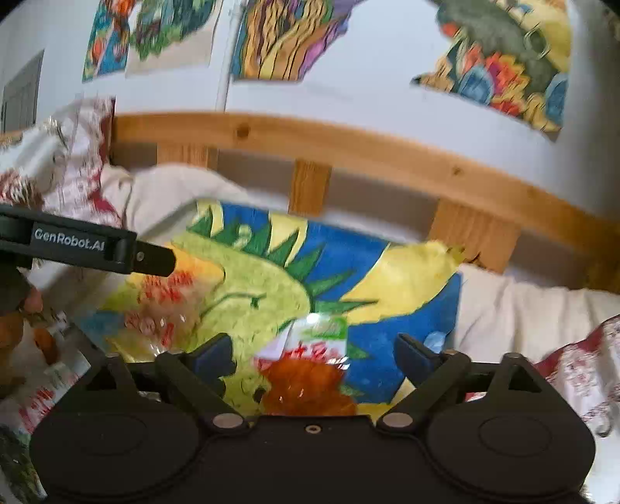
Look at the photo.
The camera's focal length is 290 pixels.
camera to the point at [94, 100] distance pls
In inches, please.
Approximately 14.1 in.

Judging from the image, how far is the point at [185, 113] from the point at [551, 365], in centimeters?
Approximately 56.2 cm.

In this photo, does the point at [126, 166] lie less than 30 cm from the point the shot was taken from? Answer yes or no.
No.

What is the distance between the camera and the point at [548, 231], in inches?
Approximately 11.0 in.

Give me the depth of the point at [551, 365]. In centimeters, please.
Approximately 18.2 cm.

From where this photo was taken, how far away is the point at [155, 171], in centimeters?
Approximately 38.5 cm.

